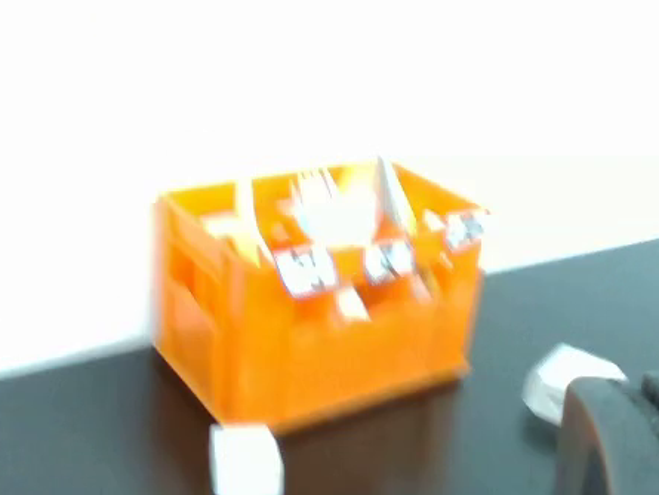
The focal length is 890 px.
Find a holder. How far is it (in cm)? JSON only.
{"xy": [301, 338], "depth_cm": 57.5}
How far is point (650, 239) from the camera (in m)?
0.94
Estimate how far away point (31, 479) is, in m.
0.54
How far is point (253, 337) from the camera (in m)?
0.55
